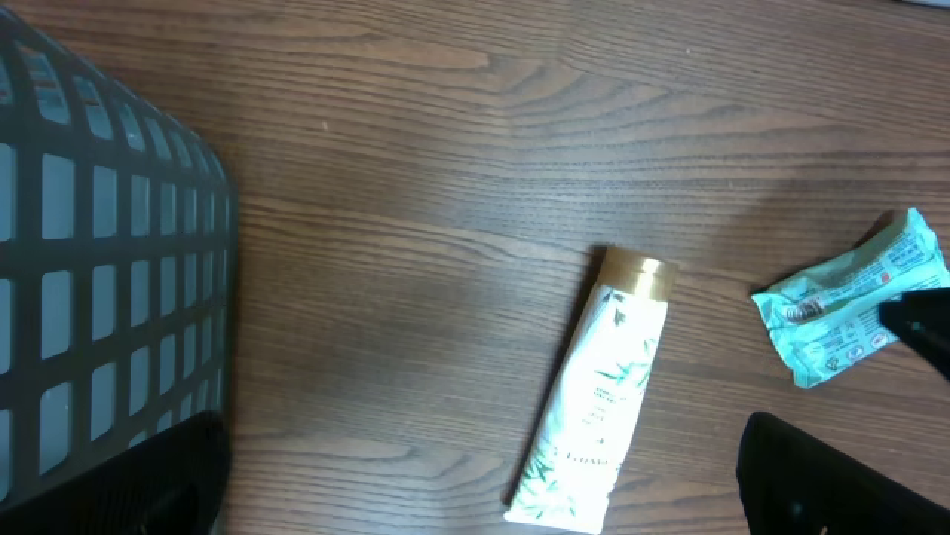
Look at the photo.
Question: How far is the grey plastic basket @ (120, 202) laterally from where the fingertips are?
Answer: It comes to 133 millimetres left.

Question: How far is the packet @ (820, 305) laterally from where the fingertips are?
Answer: It comes to 253 millimetres right.

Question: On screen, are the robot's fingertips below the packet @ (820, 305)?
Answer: Yes.

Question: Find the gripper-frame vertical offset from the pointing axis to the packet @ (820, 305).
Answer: Go 106 millimetres down.

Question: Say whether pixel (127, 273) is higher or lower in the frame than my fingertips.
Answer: Pixel (127, 273) is higher in the frame.

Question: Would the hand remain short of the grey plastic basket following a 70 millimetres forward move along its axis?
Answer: Yes.

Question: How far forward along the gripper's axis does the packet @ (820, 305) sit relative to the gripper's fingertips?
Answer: That'd be 234 millimetres.

